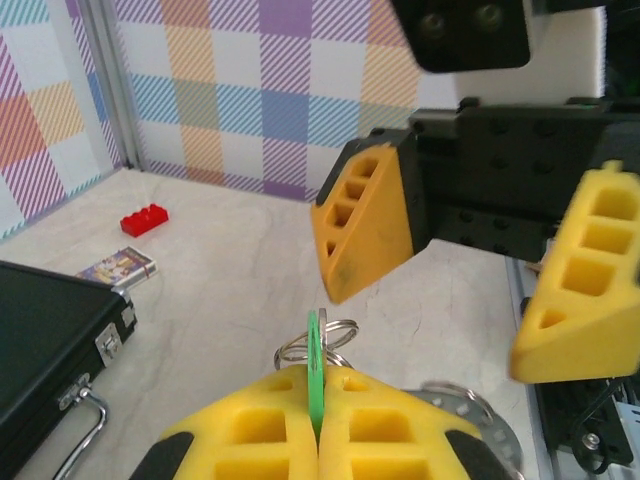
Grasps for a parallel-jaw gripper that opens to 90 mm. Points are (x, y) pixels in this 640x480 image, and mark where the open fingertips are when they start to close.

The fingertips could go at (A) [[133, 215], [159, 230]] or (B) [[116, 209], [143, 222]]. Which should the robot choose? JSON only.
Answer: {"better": "A", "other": "finger_hits_object"}

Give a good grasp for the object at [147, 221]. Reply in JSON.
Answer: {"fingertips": [[125, 236], [170, 213]]}

